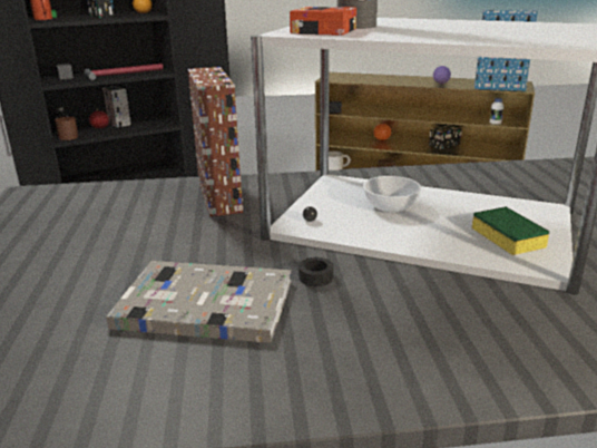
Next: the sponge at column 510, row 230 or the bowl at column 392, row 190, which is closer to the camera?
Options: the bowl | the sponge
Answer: the sponge
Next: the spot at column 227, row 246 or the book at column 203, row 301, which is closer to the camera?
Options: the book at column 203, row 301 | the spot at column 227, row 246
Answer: the book at column 203, row 301
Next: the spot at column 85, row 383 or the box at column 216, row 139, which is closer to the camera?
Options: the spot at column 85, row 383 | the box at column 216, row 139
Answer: the spot at column 85, row 383
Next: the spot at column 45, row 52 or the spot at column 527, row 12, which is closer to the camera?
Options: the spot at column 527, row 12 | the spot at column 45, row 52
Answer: the spot at column 527, row 12
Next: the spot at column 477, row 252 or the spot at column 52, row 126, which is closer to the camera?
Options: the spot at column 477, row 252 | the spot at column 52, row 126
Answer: the spot at column 477, row 252
